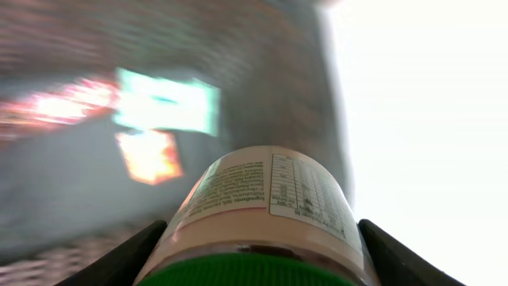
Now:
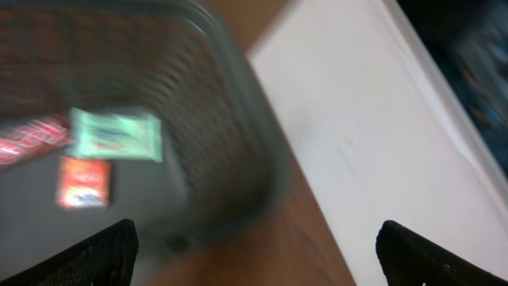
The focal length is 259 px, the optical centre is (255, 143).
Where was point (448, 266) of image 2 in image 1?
on the gripper
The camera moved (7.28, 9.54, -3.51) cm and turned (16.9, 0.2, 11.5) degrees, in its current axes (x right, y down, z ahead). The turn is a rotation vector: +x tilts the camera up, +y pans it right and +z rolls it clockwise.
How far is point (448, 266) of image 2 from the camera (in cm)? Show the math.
In image 1: it moves with the camera, so can't triangulate
Estimated depth ≈ 6.3 cm
